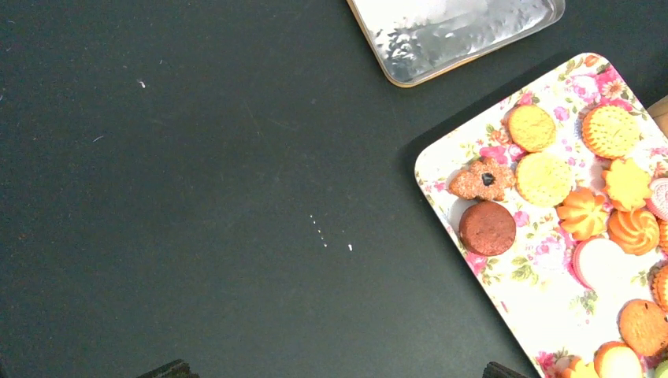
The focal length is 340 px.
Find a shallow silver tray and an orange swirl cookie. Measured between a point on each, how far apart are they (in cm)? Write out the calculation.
Shallow silver tray: pixel (428, 35), depth ≈ 31.0 cm
Orange swirl cookie: pixel (632, 226), depth ≈ 28.2 cm
Gap across the image ≈ 23.6 cm
Depth gap = 31.0 - 28.2 = 2.8 cm
Distance = √(gap across the image² + depth gap²) = √(23.6² + 2.8²) = 23.8 cm
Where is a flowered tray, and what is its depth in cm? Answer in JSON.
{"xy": [560, 319], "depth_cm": 28.2}
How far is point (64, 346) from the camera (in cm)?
26.1
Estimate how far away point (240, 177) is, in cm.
28.7
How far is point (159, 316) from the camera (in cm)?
26.8
